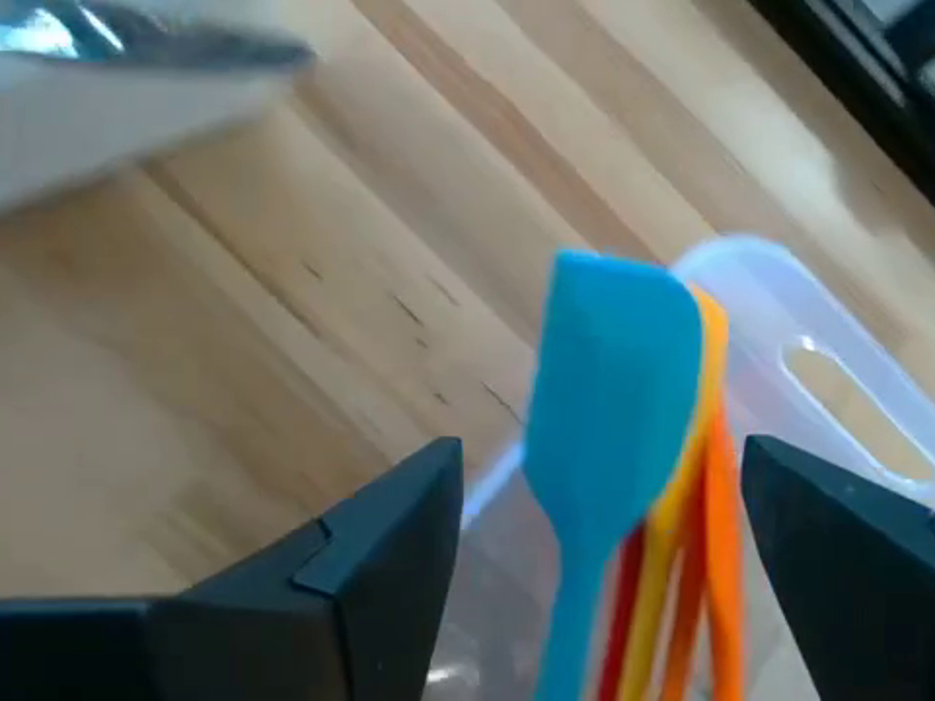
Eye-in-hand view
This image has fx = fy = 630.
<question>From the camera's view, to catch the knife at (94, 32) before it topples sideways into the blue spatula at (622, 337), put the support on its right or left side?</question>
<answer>right</answer>
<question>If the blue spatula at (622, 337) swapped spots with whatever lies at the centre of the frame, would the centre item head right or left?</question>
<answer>right</answer>
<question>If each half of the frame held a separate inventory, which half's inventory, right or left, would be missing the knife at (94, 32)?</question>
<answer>right</answer>
